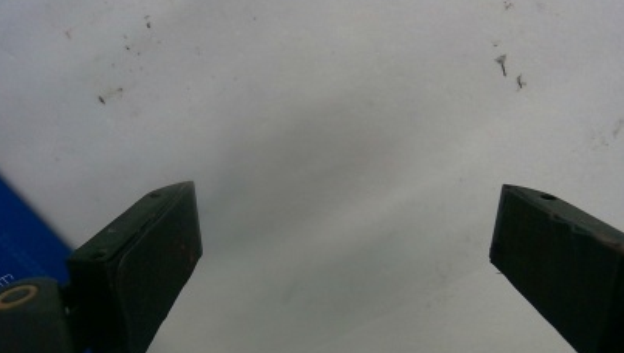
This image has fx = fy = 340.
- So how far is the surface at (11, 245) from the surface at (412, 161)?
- Approx. 168 mm.
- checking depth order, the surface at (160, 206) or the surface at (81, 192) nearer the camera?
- The surface at (160, 206).
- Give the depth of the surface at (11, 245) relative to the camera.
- Approx. 131 mm.
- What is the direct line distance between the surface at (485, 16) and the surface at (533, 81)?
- Approx. 36 mm.
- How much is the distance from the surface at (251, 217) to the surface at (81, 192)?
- Approx. 74 mm.
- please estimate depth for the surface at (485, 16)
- Approx. 131 mm.
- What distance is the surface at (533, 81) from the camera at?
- Approx. 142 mm.
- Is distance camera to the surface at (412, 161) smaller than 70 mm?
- No.
